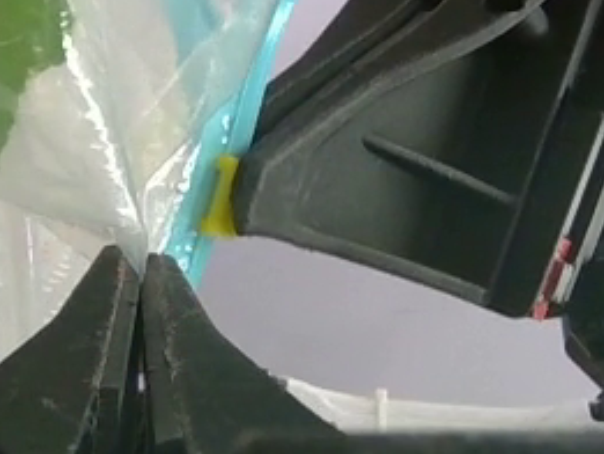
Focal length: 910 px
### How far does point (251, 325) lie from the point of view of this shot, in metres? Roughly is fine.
0.88 m

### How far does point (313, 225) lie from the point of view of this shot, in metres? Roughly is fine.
0.17 m

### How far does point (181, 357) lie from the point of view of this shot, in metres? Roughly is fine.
0.10 m

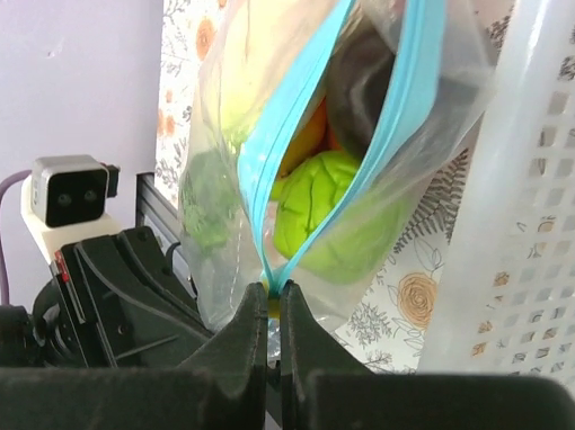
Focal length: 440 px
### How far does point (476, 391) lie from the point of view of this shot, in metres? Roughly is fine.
0.03 m

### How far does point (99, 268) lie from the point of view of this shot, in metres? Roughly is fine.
0.26 m

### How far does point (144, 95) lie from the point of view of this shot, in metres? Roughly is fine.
0.64 m

